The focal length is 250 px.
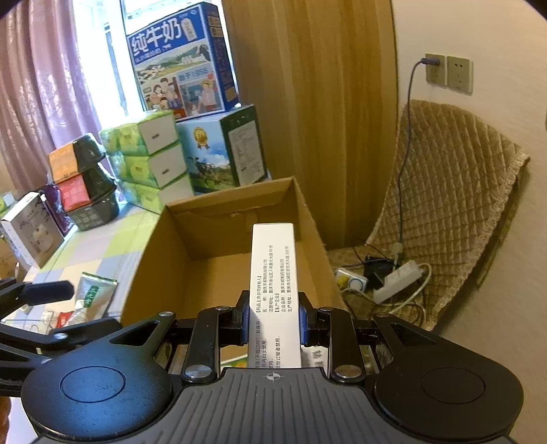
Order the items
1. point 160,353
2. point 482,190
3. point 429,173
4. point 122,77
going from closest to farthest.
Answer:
point 160,353, point 482,190, point 429,173, point 122,77

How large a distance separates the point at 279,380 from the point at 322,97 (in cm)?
75.8

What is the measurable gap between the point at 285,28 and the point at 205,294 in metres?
0.672

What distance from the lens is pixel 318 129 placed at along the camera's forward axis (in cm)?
71.5

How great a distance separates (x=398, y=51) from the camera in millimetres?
574

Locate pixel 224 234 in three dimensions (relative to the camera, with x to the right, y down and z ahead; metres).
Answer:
(-0.080, -0.003, 0.434)

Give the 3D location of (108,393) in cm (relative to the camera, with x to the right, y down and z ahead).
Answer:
(-3.7, 3.6, 4.1)

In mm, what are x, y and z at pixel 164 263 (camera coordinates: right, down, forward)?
(-156, 40, 350)

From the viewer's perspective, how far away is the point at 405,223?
2.345 feet

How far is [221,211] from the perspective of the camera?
0.405 m

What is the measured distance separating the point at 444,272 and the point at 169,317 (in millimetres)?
671

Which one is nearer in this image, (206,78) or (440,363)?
(440,363)

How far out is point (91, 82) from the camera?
1069 millimetres

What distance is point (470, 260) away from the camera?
0.452m

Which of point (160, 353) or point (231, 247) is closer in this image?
point (160, 353)

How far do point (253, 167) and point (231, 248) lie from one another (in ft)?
0.840

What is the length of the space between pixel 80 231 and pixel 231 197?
0.599 metres

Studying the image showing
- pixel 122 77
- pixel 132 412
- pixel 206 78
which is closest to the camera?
pixel 132 412

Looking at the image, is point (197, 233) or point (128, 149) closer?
point (197, 233)

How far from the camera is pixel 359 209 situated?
3.055ft

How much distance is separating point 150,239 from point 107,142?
47.0cm

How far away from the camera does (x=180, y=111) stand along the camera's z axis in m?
0.546

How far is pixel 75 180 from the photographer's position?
0.542 meters
